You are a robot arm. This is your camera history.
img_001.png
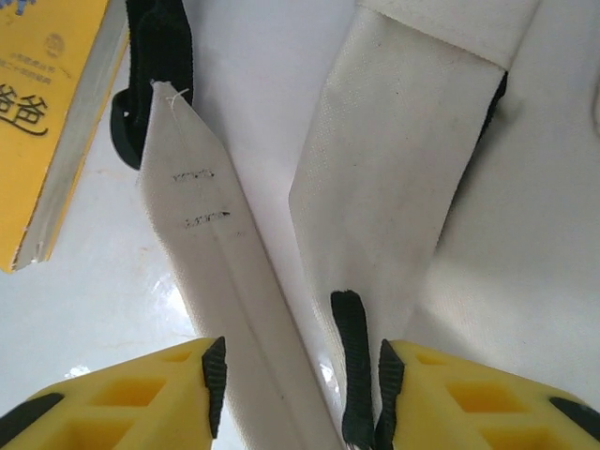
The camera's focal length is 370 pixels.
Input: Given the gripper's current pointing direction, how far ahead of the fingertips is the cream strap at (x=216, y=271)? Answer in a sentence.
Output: Depth-wise, along the approach, the cream strap at (x=216, y=271) lies in front of the fingers by 44 mm.
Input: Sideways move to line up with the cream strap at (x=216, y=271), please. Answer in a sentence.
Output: Measured left/right from the fingertips, the cream strap at (x=216, y=271) sits 32 mm to the left.
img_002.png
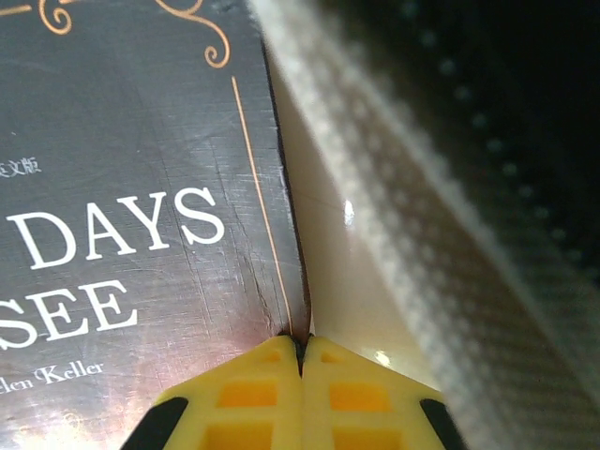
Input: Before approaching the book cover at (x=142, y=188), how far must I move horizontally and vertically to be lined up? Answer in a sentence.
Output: Lining the jaws up with the book cover at (x=142, y=188) requires a translation of 36 mm to the left and 43 mm up.
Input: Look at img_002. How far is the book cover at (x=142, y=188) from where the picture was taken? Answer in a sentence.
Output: The book cover at (x=142, y=188) appears at a camera distance of 80 mm.
